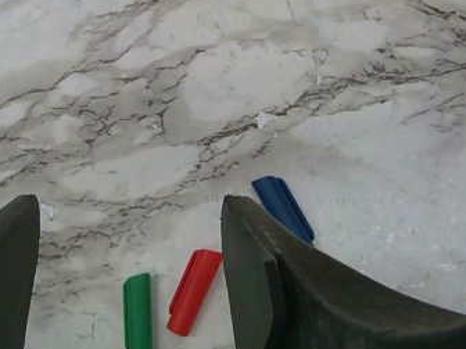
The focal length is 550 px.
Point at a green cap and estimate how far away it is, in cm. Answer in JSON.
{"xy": [139, 285], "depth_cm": 25.9}
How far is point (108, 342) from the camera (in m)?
0.264
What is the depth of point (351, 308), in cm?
7.3
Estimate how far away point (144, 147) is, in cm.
28.7
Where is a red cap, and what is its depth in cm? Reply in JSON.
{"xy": [203, 265], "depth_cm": 25.4}
